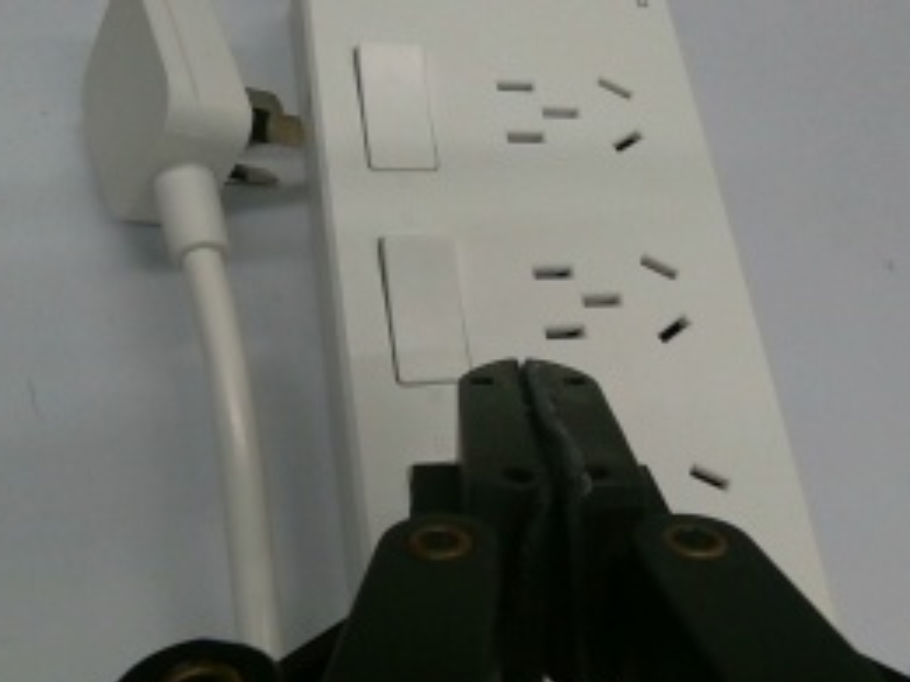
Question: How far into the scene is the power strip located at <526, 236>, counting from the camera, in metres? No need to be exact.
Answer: 0.15 metres

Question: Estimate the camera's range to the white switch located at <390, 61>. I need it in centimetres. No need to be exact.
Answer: 16 centimetres

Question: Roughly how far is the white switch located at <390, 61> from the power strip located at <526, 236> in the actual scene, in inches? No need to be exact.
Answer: 2 inches

